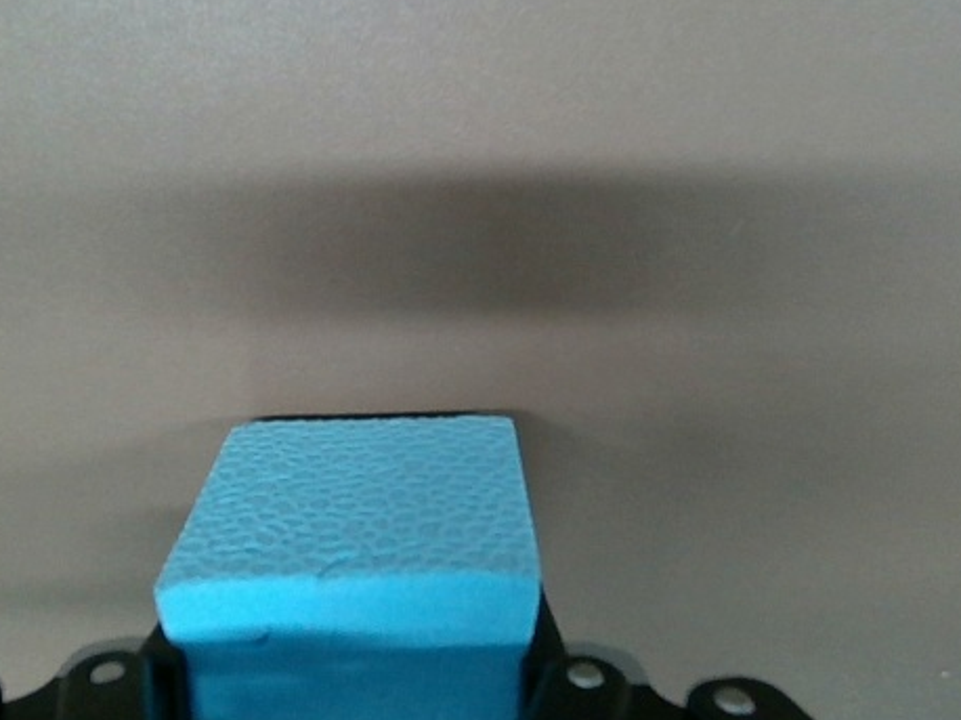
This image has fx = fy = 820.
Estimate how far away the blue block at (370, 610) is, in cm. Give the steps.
True size ≈ 5.6 cm
Opposite edges: (158, 610), (536, 610)
Size in pixels = 536 - 158 = 378 px
Distance = focal length · true size / size in pixels = 820 · 5.6 / 378 = 12.1 cm
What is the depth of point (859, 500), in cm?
18.7
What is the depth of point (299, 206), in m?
0.167
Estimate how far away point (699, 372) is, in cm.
17.8
